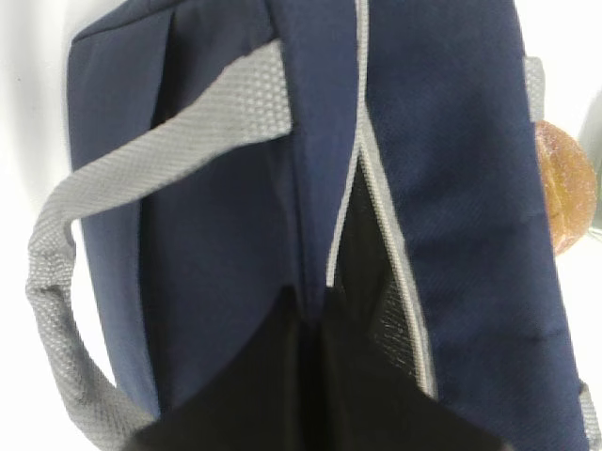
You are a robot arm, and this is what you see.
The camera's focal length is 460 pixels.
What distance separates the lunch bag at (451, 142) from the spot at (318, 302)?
Just about 5.8 cm.

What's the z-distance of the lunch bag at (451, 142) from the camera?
Its depth is about 12.7 cm.

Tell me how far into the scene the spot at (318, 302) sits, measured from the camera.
Around 10.5 cm.

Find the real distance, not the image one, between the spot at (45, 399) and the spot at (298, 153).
Straight line: 26.9 cm.

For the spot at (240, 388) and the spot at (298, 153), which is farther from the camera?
The more distant is the spot at (298, 153).

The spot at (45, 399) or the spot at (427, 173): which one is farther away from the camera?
The spot at (45, 399) is the farther one.

